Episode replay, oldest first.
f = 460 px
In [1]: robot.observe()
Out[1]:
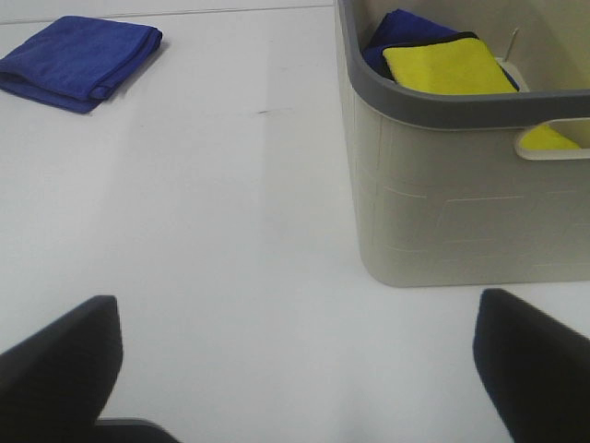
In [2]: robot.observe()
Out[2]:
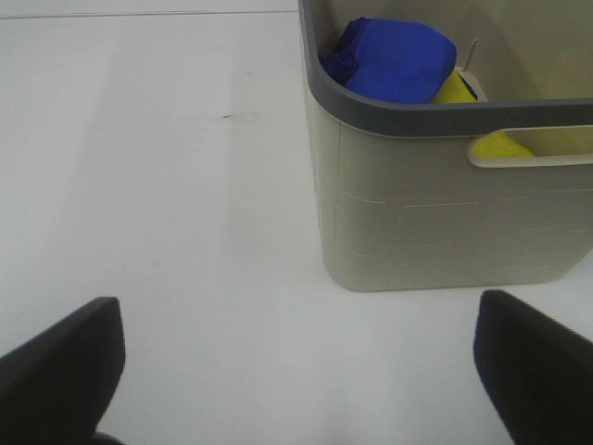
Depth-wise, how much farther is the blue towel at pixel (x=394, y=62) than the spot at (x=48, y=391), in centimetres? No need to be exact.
35 cm.
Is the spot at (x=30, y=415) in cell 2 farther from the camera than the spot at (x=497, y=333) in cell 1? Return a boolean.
False
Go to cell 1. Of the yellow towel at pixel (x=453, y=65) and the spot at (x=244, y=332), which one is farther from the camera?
The yellow towel at pixel (x=453, y=65).
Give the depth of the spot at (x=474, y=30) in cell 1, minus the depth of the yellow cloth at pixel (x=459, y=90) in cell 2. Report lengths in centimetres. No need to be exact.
10 cm.
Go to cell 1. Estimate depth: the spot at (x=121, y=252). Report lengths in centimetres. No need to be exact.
44 cm.
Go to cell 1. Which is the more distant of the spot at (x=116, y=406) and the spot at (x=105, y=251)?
The spot at (x=105, y=251).
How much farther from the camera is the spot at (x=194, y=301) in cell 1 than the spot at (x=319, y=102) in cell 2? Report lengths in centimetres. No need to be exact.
14 cm.
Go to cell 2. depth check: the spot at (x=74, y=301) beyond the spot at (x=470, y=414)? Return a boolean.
True
